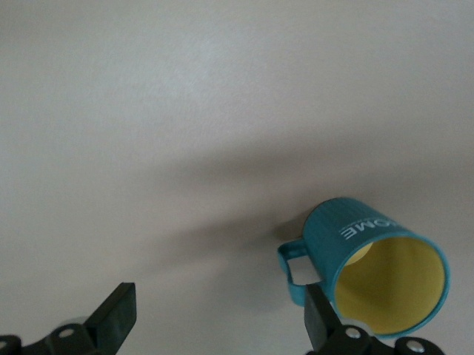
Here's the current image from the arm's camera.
(1) In a 1x2 grid whose cells are indexed by decreasing x, which cell contains the cup located at [384, 274], column 1 or column 0? Answer in JSON.
Solution: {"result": "column 0"}
(2) Seen through the front of a slide of this image, which side holds the cup located at [384, 274], left or right? Answer in JSON.
Solution: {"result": "right"}
